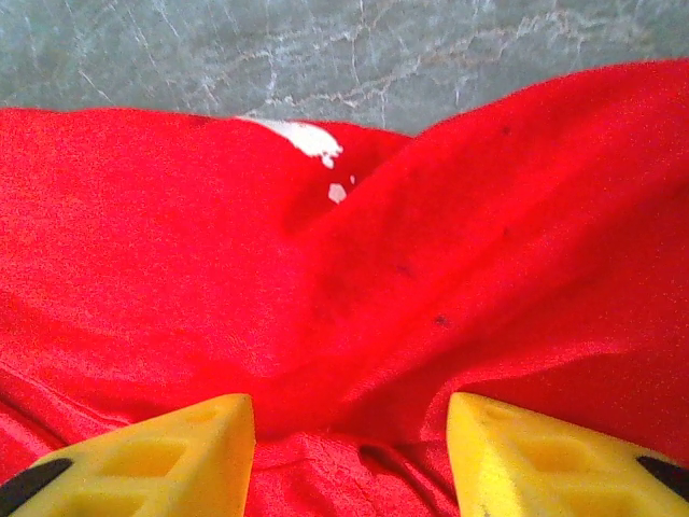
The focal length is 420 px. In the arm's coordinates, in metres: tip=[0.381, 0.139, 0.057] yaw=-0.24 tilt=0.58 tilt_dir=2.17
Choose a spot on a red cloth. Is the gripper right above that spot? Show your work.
Red cloth: at (498, 257)
Spot straight below the gripper: (380, 385)
Error right in the image ≈ 0.029 m
Error up in the image ≈ 0.035 m
Image right, in the arm's axes = (cos(yaw), sin(yaw)) = (cos(-0.24), sin(-0.24)) = (0.971, -0.238)
Image up, in the arm's axes = (-sin(yaw), cos(yaw)) = (0.238, 0.971)
Move = error right × image right + error up × image up = 0.029 × (0.971, -0.238) + 0.035 × (0.238, 0.971) = (0.036, 0.027) m
New position = tip + move = (0.381, 0.139) + (0.036, 0.027) = (0.417, 0.166) m
Length of the move = √(0.036² + 0.027²) = 0.045 m
Lined up (within 0.02 m)? 0.045 ≥ 0.02, so no
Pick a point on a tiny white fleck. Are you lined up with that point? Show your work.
Tiny white fleck: at (336, 194)
Spot straight below the gripper: (380, 385)
Error right in the image ≈ -0.016 m
Error up in the image ≈ 0.051 m
Image right, in the arm's axes = (cos(yaw), sin(yaw)) = (cos(-0.24), sin(-0.24)) = (0.971, -0.238)
Image up, in the arm's axes = (-sin(yaw), cos(yaw)) = (0.238, 0.971)
Move = error right × image right + error up × image up = -0.016 × (0.971, -0.238) + 0.051 × (0.238, 0.971) = (-0.003, 0.053) m
New position = tip + move = (0.381, 0.139) + (-0.003, 0.053) = (0.378, 0.192) m
Length of the move = √((-0.003)² + 0.053²) = 0.053 m
Lined up (within 0.02 m)? 0.053 ≥ 0.02, so no
